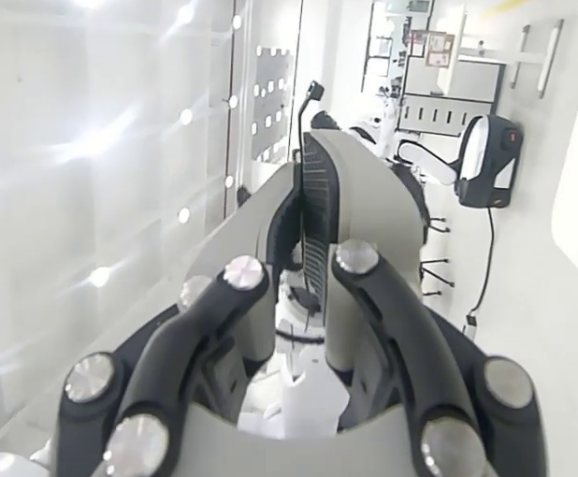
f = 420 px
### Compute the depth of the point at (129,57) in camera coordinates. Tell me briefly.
17.3 feet from the camera.

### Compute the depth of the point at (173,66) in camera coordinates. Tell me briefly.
19.7 feet from the camera.

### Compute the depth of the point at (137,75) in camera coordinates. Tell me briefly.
17.9 feet from the camera.

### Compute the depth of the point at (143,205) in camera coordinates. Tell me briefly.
20.3 feet from the camera.

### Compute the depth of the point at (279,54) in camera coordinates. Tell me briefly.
24.3 feet from the camera.

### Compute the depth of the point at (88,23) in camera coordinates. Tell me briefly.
15.2 feet from the camera.

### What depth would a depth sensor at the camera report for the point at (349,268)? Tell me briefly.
0.3 feet from the camera.

